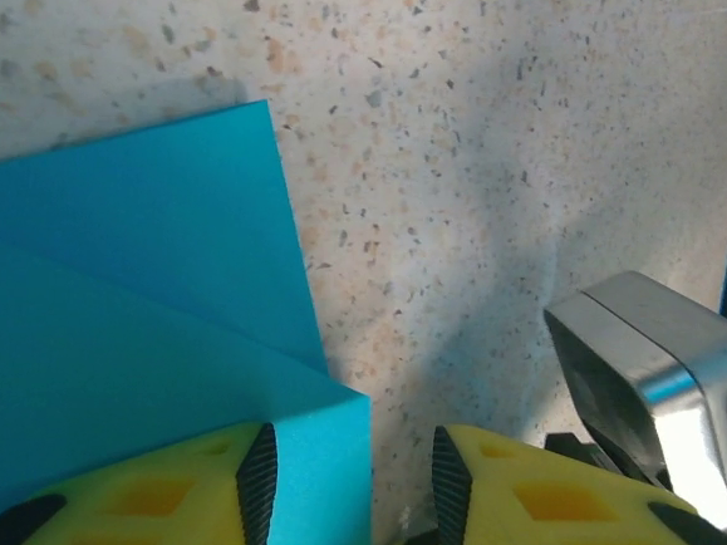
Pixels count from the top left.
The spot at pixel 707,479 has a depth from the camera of 8.6 centimetres.
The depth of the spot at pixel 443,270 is 13.4 centimetres.
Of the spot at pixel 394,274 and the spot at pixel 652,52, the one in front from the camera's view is the spot at pixel 394,274.
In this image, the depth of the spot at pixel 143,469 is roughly 7.0 centimetres.
